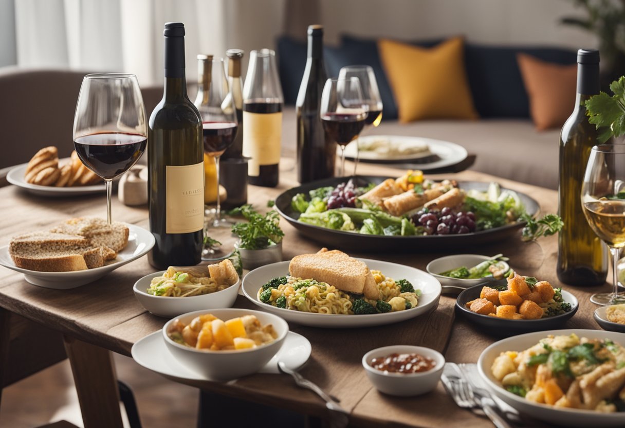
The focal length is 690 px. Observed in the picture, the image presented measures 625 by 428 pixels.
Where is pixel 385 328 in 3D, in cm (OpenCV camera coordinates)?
(11, 18, 110)

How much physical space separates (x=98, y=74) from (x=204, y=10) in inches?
131

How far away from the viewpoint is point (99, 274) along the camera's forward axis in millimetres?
1277

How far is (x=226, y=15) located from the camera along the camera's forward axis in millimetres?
4684

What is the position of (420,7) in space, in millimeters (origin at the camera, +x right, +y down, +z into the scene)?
(874, -1667, 5602)

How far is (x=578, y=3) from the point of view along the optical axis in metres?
4.63

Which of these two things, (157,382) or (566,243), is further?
(157,382)

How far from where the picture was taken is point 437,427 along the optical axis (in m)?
0.83

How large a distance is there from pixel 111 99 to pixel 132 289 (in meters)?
0.35

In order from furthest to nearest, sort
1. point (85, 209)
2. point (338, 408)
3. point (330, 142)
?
point (330, 142) > point (85, 209) > point (338, 408)

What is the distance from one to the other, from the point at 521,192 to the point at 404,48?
9.59 feet

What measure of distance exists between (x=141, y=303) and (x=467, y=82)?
397 centimetres

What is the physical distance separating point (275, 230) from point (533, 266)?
526 millimetres

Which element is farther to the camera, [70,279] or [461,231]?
[461,231]

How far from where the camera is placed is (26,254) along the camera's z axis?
1259 mm

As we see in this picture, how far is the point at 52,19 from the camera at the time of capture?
3451 millimetres

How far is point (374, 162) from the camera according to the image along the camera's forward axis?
91.4 inches

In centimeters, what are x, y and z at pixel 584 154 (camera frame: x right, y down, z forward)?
(49, -11, 125)

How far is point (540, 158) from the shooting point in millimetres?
3742

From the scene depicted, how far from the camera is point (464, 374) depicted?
925 mm

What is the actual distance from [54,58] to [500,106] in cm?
284

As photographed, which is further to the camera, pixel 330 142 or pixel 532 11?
pixel 532 11

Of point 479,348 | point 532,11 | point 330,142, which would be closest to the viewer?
point 479,348
